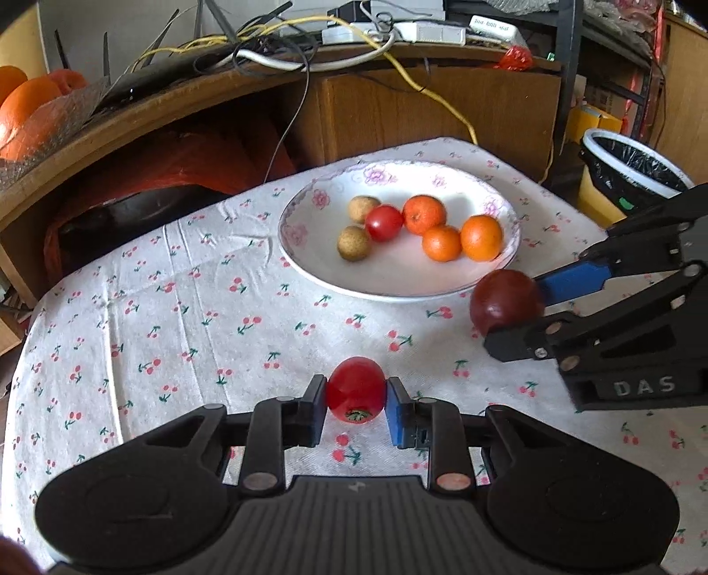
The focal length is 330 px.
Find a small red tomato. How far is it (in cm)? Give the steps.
Position in the image: (355, 389)
Edges: (354, 423), (357, 356)
Span in pixels = sqrt((357 - 354)^2 + (423 - 356)^2) = 67 px
Real span: about 3.1 cm
Depth = focal length * real span / span in pixels = 330 * 3.1 / 67 = 15.3 cm
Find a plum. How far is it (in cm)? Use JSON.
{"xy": [505, 302], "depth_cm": 15.1}
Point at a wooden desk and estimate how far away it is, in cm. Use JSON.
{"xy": [442, 105], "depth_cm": 36.3}
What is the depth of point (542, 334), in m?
0.12
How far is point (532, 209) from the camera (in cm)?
28.8
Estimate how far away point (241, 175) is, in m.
0.37
